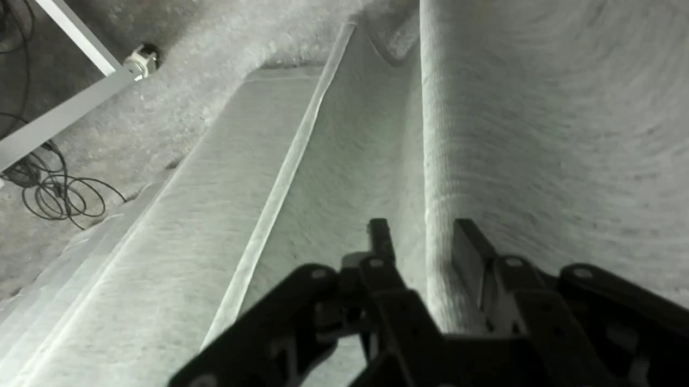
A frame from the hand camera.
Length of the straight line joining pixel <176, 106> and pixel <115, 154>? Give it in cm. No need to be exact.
~45 centimeters

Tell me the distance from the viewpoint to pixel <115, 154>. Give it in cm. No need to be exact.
Roughly 186 centimeters from the viewpoint.

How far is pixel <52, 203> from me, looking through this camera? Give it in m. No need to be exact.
About 2.09 meters.

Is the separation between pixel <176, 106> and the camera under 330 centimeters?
yep

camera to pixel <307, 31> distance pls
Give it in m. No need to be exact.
1.43 meters from the camera.

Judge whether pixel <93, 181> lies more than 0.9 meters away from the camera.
yep

